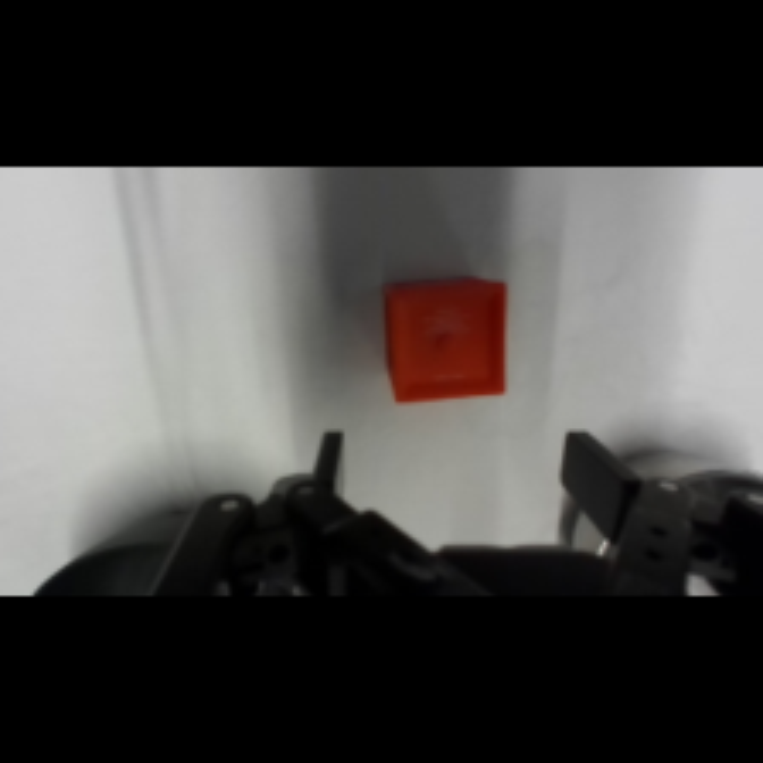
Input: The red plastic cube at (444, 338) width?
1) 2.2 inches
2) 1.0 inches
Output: 1)
